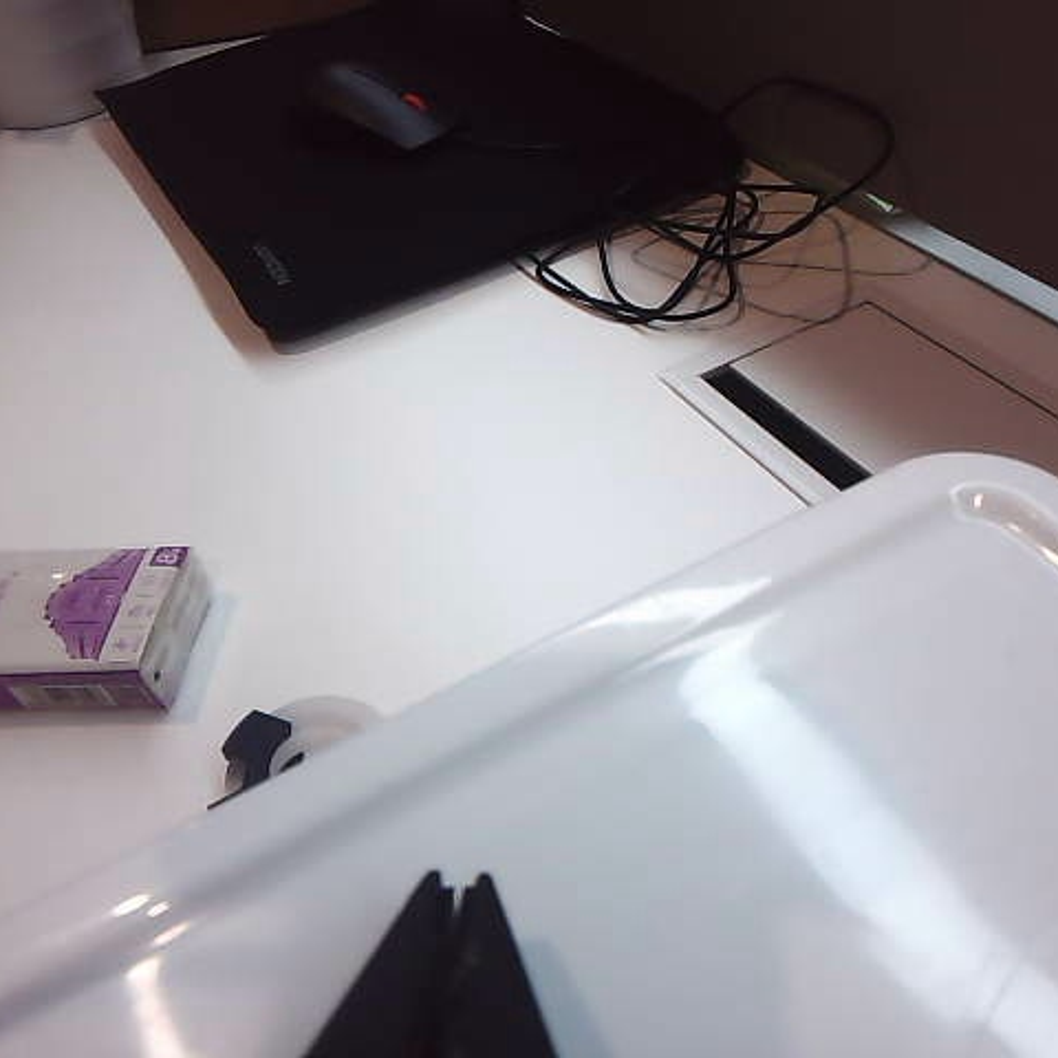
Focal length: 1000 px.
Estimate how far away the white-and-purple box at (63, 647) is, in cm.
35.9
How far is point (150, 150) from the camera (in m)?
0.601
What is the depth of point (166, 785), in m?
0.316
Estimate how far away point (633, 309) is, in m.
0.478
